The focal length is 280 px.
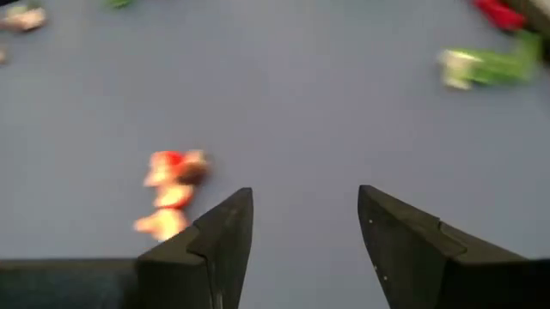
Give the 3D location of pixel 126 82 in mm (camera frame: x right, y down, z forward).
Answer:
(-180, -86, 338)

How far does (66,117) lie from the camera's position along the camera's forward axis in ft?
1.077

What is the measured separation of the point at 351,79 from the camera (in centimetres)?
28.2

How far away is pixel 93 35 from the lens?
39.7 cm

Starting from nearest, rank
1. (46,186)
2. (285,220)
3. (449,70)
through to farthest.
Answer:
(285,220) → (449,70) → (46,186)

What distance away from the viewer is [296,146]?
0.257 m

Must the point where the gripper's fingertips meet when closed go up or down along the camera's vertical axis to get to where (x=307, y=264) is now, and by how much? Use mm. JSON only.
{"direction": "down", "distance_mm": 65}

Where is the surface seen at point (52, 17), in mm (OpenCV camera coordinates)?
(-353, -217, 441)

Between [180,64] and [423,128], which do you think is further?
[180,64]

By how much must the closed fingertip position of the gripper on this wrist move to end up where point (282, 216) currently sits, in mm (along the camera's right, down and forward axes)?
(-4, 33, 120)

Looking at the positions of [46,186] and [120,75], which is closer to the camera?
[46,186]

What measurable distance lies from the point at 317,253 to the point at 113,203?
0.193m

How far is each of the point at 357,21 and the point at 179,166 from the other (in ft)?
0.829

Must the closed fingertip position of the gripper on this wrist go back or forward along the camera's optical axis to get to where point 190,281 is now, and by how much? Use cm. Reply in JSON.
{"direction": "back", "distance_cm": 5.8}

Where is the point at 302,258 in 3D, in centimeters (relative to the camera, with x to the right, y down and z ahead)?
(2.1, 8.0, 21.1)

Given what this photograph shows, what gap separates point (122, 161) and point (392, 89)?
278 mm

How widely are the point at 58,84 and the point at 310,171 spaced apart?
35.0 centimetres

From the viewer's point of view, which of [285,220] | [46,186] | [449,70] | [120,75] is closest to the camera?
[285,220]

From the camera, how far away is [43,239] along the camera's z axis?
0.258 meters

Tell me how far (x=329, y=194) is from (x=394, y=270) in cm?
15.3

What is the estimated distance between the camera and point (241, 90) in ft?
0.984

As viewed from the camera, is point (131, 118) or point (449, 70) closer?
point (449, 70)

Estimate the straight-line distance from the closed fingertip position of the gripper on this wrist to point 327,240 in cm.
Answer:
12.0

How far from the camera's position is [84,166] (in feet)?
0.948

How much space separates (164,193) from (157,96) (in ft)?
0.430

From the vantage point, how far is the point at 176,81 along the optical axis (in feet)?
1.065

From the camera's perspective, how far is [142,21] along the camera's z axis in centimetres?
39.4
